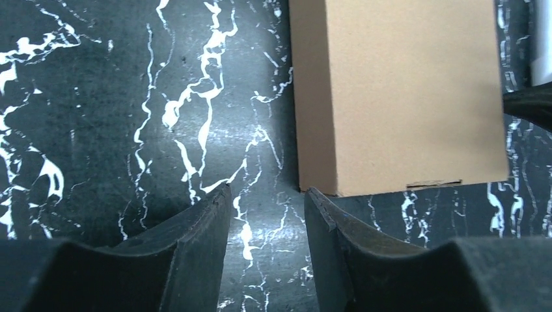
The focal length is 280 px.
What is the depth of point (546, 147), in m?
0.38
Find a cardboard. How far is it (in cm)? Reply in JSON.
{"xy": [399, 117], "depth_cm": 21.0}
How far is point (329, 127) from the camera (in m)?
0.20
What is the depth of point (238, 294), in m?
0.22
